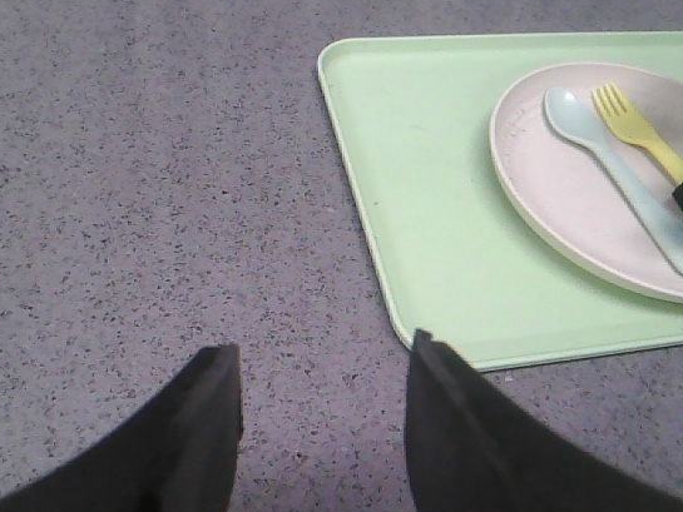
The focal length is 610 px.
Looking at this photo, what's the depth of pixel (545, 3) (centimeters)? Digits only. 53.5
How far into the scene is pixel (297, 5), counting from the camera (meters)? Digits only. 0.485
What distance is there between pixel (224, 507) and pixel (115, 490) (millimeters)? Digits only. 41
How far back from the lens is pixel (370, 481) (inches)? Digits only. 10.7
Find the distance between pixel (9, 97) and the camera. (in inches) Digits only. 15.0
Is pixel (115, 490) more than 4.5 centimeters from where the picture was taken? Yes
